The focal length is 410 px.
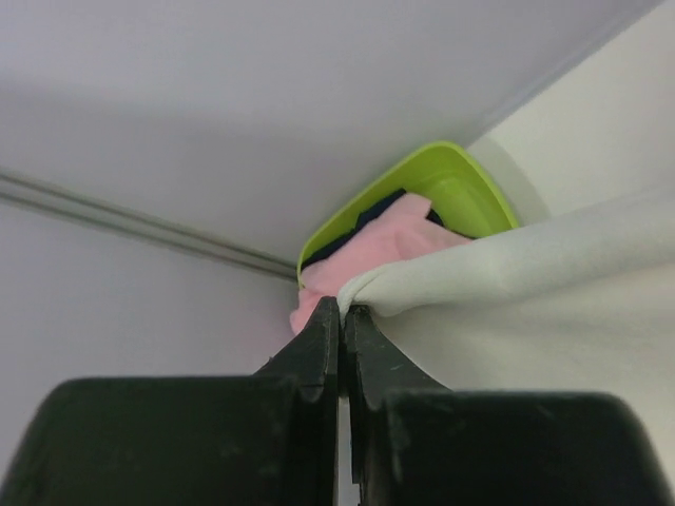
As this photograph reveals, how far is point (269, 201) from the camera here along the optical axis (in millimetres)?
668

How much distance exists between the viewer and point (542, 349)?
0.151 meters

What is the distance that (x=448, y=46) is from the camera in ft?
1.740

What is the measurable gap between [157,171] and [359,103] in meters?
0.286

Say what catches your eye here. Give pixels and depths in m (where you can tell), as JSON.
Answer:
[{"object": "lime-green basket", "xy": [464, 185], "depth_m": 0.647}, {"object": "white cloth", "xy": [548, 286]}]

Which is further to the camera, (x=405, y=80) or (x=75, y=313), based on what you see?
(x=405, y=80)

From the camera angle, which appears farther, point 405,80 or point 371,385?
point 405,80

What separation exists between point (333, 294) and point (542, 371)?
1.544ft

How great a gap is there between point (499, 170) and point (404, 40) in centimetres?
24.6

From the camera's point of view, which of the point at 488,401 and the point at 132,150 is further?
the point at 132,150

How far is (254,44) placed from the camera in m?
0.452

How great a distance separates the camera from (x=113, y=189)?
1.796 feet

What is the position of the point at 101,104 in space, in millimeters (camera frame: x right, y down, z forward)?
(-267, -165, 452)

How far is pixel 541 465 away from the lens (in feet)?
0.097

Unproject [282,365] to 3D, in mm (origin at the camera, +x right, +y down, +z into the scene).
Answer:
(-12, 23, 84)

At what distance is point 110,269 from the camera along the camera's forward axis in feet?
1.765

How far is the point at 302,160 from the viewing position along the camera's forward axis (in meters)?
0.616

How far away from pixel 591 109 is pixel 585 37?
0.359 ft
